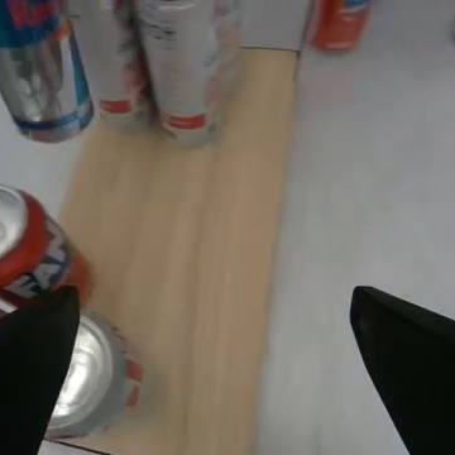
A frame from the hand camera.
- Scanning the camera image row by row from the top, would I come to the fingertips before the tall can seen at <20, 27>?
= no
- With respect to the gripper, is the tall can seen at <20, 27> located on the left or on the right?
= left
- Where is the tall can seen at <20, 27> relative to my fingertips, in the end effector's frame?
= left by 0.089 m, up by 0.083 m and forward by 0.134 m
